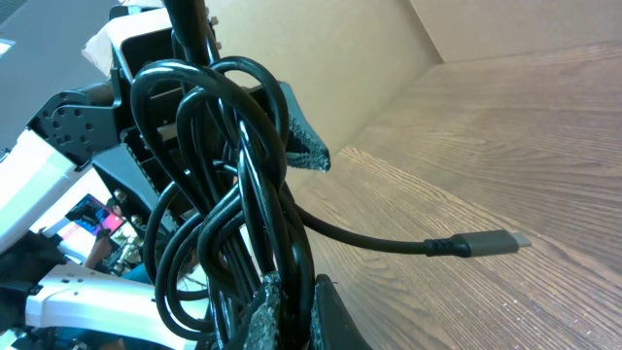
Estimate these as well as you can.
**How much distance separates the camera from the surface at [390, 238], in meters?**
Maybe 0.546 meters.

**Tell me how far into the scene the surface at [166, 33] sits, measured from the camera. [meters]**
0.178 meters, roughly.

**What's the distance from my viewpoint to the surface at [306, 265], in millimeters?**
Estimated at 87 millimeters.

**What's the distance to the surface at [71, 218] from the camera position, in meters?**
Roughly 2.550 meters from the viewpoint.

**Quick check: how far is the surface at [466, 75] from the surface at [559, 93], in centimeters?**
Around 29.8 centimeters, point to point.

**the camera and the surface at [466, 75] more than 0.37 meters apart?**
yes

